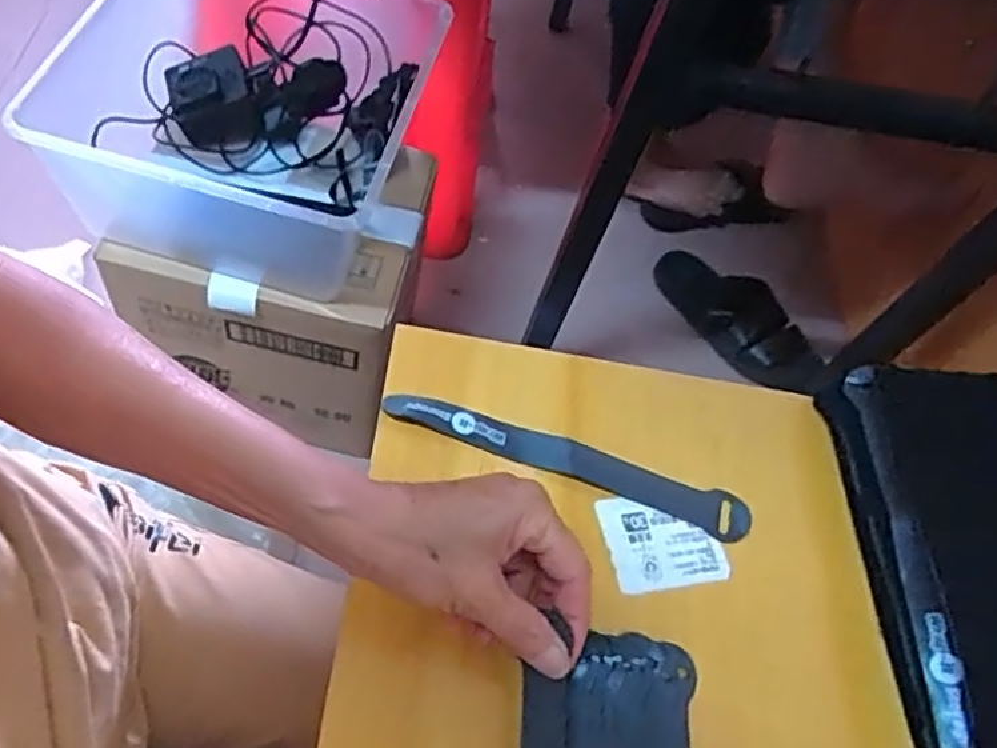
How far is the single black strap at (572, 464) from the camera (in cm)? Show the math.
Opposite edges: (394, 394), (751, 527)
Real span ≈ 20.2 cm
Span in pixels = √((751 - 394)² + (527 - 394)²) = 381 px
Focal length ≈ 800 px
Distance = focal length × real span / span in pixels = 800 × 20.2 / 381 = 42.4 cm
